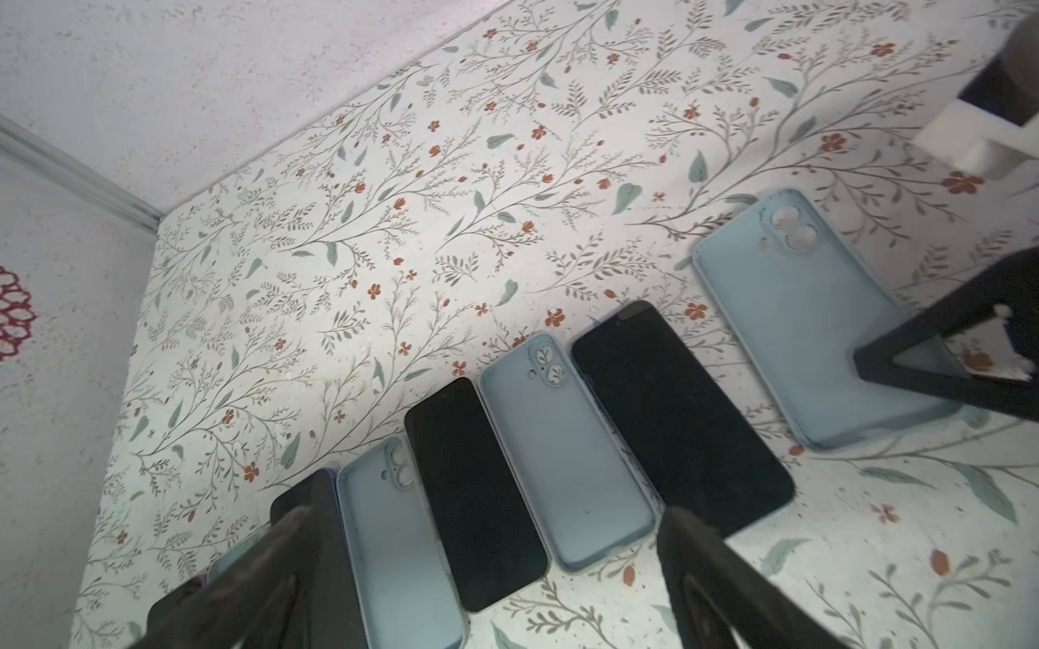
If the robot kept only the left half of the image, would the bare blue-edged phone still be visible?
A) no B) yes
A)
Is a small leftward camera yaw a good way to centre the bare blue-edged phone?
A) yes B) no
B)
